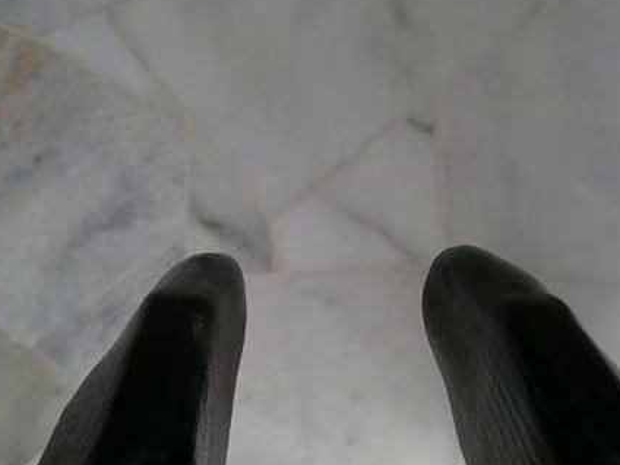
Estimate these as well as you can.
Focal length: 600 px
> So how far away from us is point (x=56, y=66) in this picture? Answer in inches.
roughly 28.5 in
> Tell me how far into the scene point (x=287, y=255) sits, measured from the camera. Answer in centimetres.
roughly 69.0 cm
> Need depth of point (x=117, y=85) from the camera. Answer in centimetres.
roughly 71.4 cm
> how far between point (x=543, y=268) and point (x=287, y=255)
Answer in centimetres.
roughly 28.7 cm
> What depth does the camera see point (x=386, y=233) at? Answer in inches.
roughly 26.9 in
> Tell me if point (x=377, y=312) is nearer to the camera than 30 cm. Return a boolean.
false
